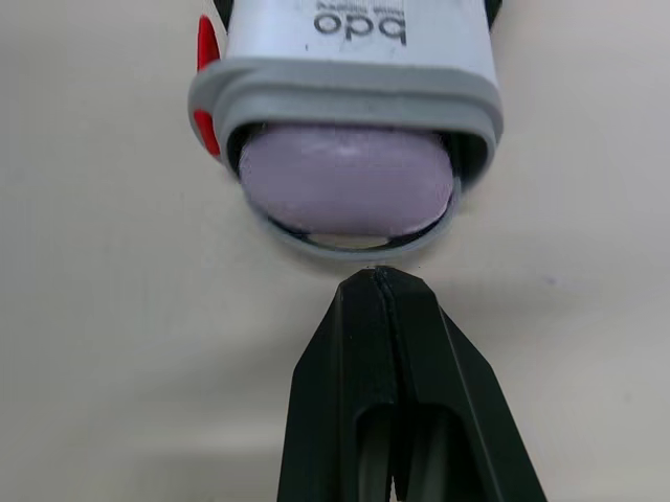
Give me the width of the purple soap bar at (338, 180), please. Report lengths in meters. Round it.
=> 0.02 meters.
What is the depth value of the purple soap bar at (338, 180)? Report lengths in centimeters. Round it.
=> 9 centimeters.
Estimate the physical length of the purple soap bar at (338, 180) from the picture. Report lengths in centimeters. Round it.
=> 5 centimeters.
